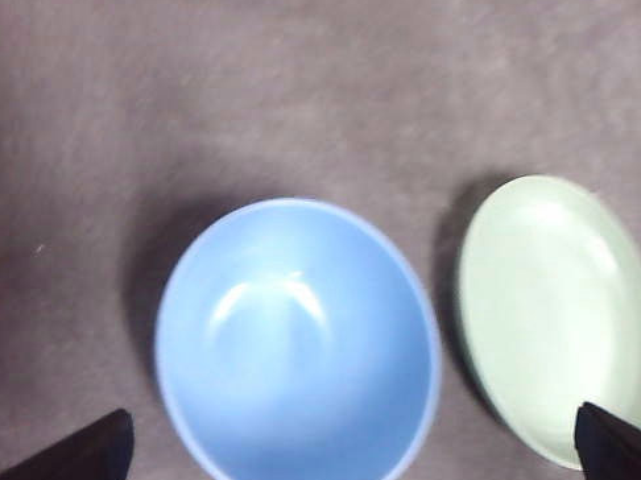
Left or right of the claw is the green plate at [561, 318]? Right
Left or right of the claw is the blue bowl at [298, 354]? Left
How far must the jaws travel forward to reach the level of the green plate at [561, 318] (inches)? Say it as you would aloud. Eleven inches
